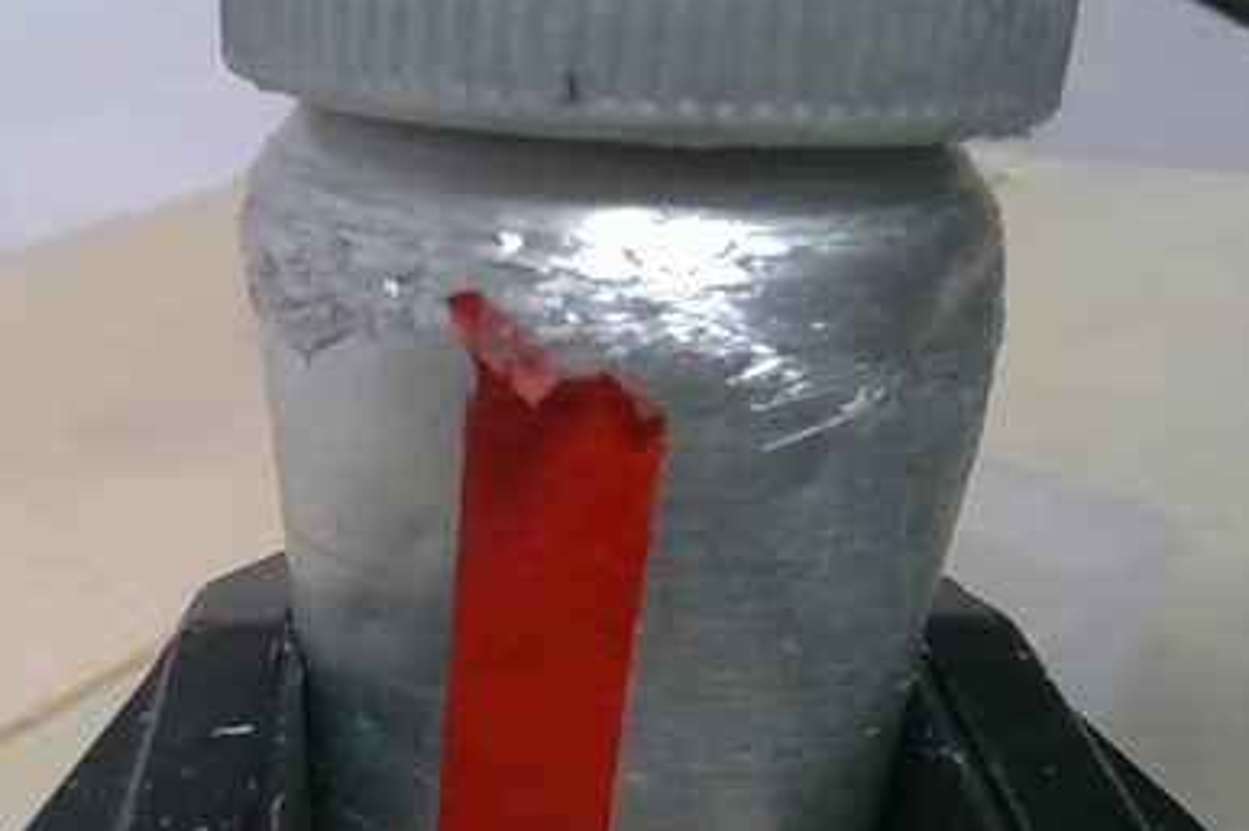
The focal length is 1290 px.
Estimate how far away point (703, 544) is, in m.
0.062
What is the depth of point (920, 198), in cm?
6.2
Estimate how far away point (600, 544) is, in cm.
6.2
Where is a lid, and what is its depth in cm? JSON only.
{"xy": [723, 27], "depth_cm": 5.6}
